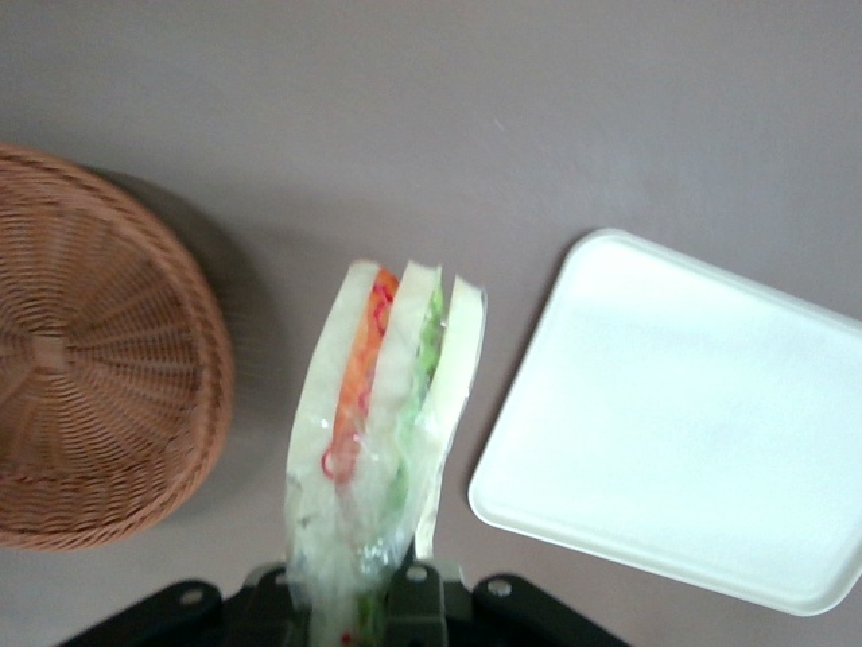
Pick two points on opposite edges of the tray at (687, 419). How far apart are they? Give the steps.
Actual size ≈ 27.7 cm
Opposite edges: (652, 572), (739, 278)
Size in pixels = √((739 − 652)² + (572 − 278)²) = 307 px
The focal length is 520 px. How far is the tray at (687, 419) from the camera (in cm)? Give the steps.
Depth = focal length × actual size / size in pixels = 520 × 27.7 / 307 = 46.9 cm
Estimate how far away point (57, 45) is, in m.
0.350
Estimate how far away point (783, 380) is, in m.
0.437
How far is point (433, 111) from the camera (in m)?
0.372
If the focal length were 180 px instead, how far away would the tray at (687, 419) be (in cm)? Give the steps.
Depth = focal length × actual size / size in pixels = 180 × 27.7 / 307 = 16.2 cm
